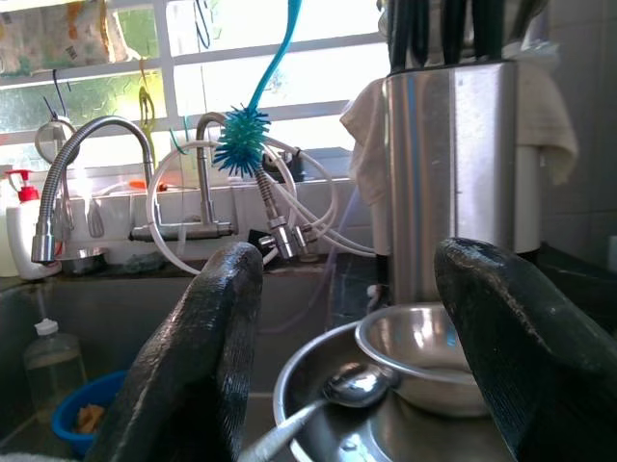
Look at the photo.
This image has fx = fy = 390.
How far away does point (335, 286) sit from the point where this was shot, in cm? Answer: 49.2
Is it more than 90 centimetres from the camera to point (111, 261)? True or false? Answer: false
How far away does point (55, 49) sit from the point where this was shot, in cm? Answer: 66.9
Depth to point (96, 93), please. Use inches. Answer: 27.0
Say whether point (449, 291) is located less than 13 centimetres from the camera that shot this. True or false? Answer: true
